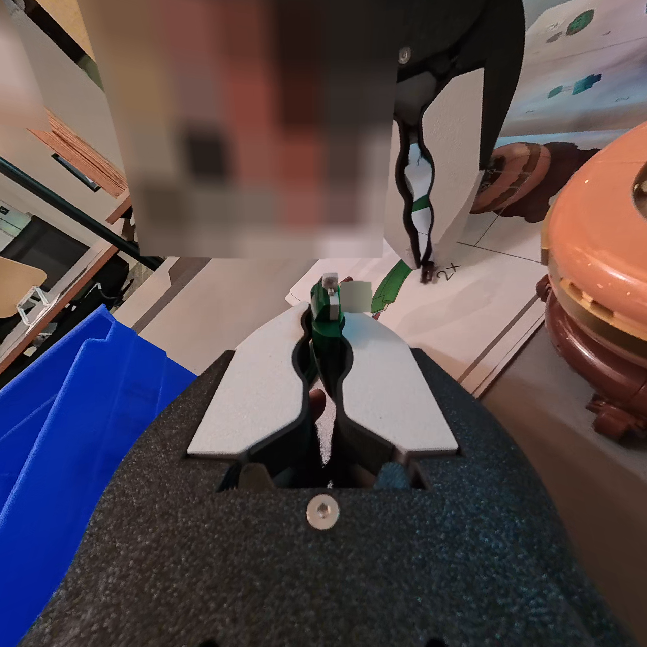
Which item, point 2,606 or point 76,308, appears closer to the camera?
point 2,606

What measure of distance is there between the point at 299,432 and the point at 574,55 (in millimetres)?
344

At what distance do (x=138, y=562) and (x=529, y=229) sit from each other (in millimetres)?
206

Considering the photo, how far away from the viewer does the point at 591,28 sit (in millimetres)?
219

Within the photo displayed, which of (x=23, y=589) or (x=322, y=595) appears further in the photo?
(x=23, y=589)

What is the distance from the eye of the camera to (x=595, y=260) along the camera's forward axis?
0.214 ft

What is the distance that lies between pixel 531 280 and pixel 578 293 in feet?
0.267

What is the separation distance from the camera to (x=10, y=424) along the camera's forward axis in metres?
0.209

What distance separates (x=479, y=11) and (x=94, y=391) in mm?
243

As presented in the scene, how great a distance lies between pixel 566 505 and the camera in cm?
9.5

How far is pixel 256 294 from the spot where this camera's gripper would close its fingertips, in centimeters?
16.2

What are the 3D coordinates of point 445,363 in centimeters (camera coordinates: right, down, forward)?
(6.4, 2.1, 14.3)

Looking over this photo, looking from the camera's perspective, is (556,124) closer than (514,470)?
No

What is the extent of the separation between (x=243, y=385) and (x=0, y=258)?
1.935m

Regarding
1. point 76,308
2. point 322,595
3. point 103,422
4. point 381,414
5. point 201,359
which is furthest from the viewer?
point 76,308

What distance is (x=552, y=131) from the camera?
0.182 m

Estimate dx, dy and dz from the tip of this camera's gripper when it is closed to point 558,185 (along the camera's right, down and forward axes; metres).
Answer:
(0.136, -0.071, 0.013)

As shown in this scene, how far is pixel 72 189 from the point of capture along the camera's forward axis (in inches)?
151.84

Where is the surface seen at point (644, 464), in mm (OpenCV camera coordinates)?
(107, 47, 90)

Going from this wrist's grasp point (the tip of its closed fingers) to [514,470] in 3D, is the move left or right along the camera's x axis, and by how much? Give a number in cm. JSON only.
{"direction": "right", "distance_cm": 4.1}

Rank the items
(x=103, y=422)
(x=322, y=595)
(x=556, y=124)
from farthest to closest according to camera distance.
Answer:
1. (x=556, y=124)
2. (x=103, y=422)
3. (x=322, y=595)

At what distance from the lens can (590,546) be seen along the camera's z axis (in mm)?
88

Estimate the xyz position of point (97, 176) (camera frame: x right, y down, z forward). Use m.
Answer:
(-1.656, -1.077, 1.992)

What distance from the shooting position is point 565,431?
0.344 ft

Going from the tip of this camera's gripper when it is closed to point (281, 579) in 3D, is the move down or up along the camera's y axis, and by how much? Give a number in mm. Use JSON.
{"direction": "down", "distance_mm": 48}

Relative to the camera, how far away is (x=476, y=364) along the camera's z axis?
0.441 feet

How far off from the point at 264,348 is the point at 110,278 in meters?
1.793
